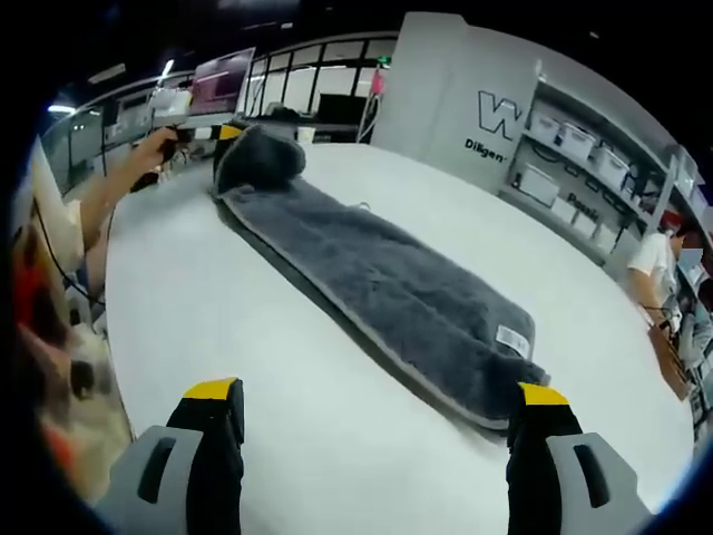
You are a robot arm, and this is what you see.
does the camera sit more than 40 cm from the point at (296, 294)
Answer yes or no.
no
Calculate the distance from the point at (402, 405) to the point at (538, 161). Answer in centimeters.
Best guess: 271.2 cm.
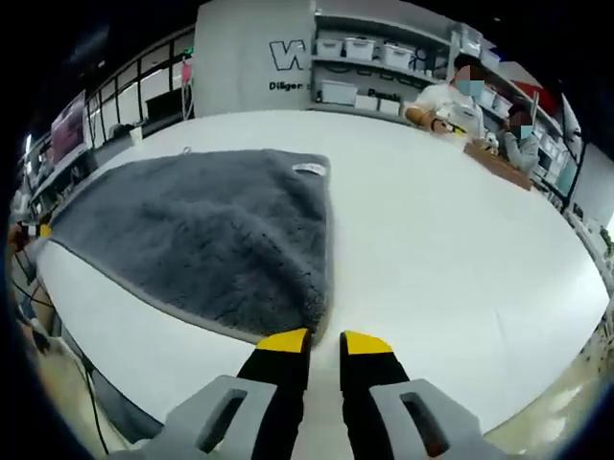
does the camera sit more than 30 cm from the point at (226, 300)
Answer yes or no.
no
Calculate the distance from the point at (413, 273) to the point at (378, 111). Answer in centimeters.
Best guess: 234.5 cm.
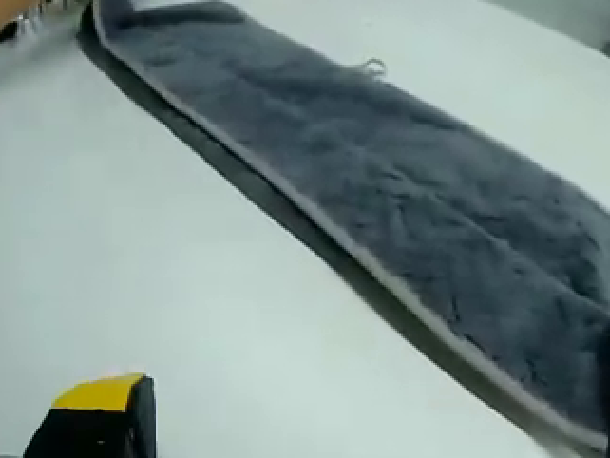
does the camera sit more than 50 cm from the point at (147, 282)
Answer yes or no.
no
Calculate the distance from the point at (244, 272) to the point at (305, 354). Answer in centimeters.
Best guess: 5.5 cm.
